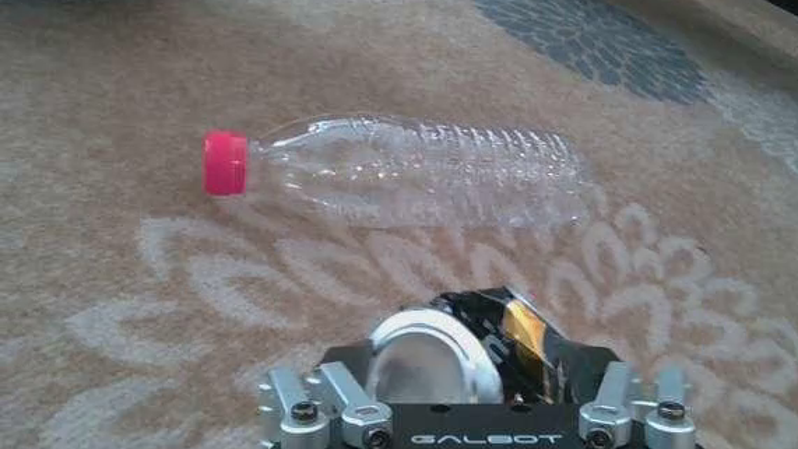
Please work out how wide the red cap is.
2.0 centimeters.
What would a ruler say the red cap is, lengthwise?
3.2 centimeters.
